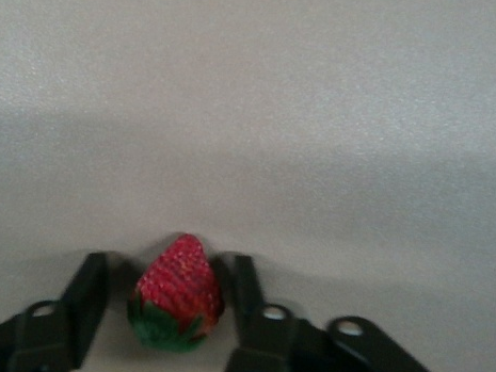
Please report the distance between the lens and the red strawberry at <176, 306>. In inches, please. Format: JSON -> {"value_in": 5.0}
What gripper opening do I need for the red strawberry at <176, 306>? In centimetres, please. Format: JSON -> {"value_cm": 2.8}
